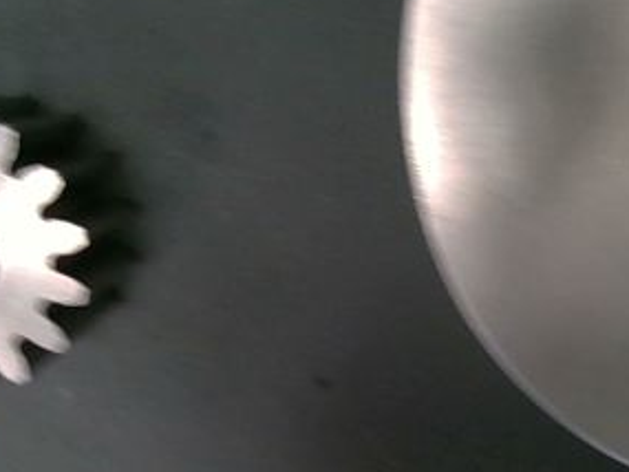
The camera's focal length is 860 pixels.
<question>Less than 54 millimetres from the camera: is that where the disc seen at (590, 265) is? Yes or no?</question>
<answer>no</answer>
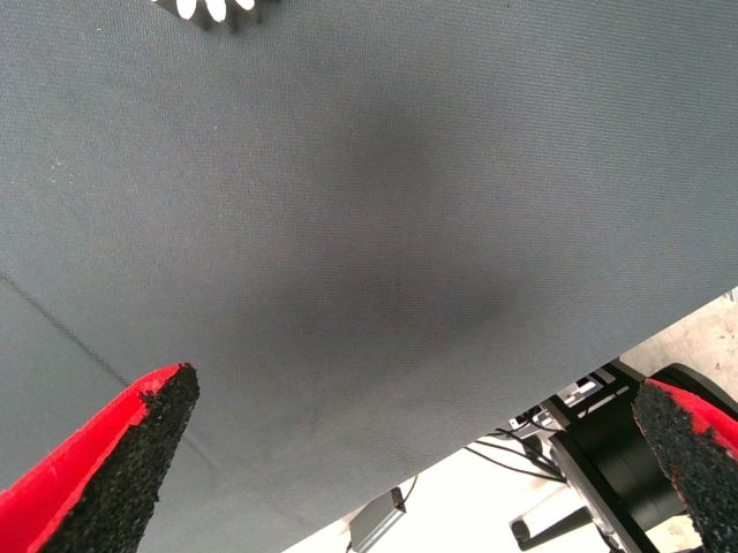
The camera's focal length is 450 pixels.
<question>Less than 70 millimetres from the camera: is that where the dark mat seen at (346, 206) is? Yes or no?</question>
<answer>no</answer>
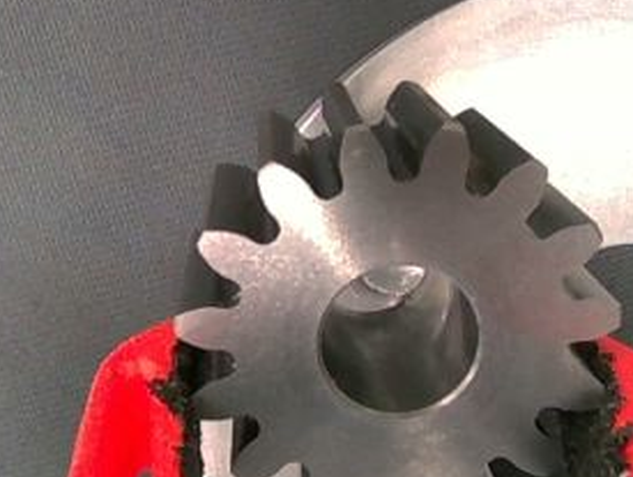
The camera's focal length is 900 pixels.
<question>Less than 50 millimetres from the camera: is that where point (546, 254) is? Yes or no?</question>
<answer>no</answer>
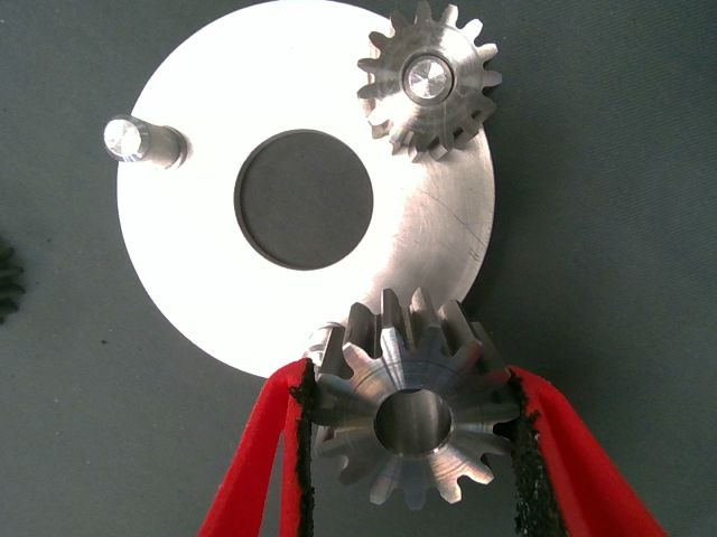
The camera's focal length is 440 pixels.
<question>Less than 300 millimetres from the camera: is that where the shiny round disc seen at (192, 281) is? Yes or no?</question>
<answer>yes</answer>
